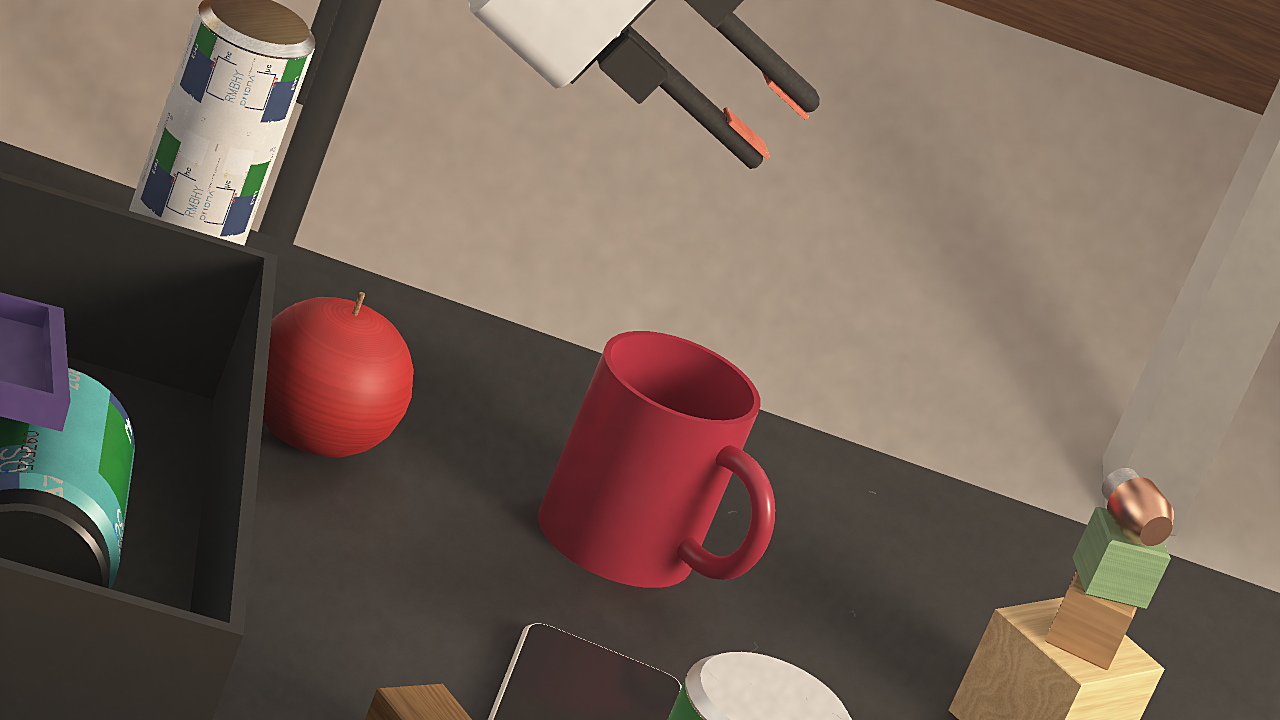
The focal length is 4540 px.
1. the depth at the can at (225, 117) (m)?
1.96 meters
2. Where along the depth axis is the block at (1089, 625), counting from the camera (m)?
1.89 meters
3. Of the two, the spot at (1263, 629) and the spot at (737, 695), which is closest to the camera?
the spot at (737, 695)
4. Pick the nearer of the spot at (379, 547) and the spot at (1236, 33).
the spot at (379, 547)
